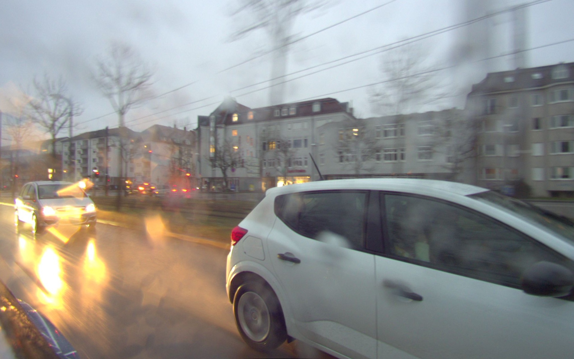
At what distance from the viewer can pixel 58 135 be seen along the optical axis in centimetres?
1970

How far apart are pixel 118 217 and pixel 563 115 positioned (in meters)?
44.9

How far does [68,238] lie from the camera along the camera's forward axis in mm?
8353

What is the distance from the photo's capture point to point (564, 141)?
33551mm

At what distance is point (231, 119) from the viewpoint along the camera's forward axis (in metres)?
62.9

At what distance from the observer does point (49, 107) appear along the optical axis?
760 inches

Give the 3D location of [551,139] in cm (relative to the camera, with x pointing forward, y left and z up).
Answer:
(3450, -3107, 441)

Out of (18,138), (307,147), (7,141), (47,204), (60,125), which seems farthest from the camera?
(307,147)

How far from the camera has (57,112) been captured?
19330mm

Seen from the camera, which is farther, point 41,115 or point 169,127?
point 169,127

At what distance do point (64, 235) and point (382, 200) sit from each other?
37.8 ft

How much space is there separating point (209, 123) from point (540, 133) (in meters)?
54.3

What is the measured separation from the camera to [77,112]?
19.2 meters

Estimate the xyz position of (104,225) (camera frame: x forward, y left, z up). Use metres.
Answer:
(10.73, 6.41, -1.65)

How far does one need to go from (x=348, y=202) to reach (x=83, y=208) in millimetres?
11127

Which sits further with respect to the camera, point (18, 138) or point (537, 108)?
point (537, 108)

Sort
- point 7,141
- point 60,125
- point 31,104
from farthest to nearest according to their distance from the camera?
point 7,141 → point 60,125 → point 31,104

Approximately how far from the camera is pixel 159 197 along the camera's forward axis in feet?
106

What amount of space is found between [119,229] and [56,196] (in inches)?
144

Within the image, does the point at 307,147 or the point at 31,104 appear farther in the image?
the point at 307,147

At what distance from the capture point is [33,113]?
18462 millimetres

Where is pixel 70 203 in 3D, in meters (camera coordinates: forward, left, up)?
(10.36, 7.38, -0.86)

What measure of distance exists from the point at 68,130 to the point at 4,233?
11.9 meters
